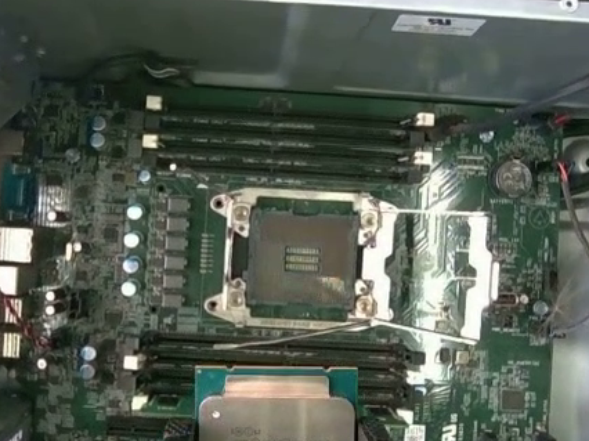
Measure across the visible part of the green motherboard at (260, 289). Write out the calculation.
Actual span ≈ 28.4 cm
Opposite edges: (35, 289), (555, 289)
Span in the image = 555 − 35 = 520 px
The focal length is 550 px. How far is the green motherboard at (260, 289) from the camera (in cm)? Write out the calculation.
Depth = focal length × actual span ÷ span in the image = 550 × 28.4 ÷ 520 = 30.0 cm
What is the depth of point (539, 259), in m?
0.304
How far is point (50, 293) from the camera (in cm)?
28.8
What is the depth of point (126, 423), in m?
0.295
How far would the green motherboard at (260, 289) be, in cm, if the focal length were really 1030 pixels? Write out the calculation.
Depth = focal length × actual span ÷ span in the image = 1030 × 28.4 ÷ 520 = 56.3 cm
